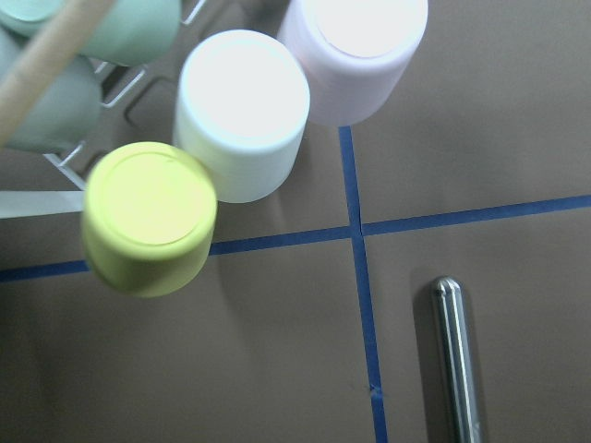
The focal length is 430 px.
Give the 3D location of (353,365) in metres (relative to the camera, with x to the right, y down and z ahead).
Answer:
(0.046, 0.115, 0.349)

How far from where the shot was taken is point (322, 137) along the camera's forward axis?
337mm

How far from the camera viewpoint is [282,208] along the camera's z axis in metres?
0.341

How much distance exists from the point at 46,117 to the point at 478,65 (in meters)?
0.301

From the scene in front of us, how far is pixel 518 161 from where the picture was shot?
1.105ft

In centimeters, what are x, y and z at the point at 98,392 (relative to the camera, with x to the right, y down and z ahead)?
(-16.2, 13.9, 35.2)

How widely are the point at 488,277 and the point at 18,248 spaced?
37.8 cm

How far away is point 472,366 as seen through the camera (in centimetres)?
33.7

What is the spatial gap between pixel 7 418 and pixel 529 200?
1.512 feet

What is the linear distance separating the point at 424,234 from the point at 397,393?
132mm

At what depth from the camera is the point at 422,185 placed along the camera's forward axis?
0.339 metres

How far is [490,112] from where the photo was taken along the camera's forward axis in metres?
0.334

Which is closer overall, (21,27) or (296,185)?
(21,27)

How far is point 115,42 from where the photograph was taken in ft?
0.736

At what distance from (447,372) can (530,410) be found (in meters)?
0.083

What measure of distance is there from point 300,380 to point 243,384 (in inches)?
1.84

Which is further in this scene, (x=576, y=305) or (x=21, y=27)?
(x=576, y=305)

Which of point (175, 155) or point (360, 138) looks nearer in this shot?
point (175, 155)

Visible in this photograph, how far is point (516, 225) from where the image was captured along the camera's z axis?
0.340m

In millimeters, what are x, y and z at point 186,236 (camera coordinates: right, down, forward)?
(-49, 6, 193)

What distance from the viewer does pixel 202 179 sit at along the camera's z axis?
202 millimetres
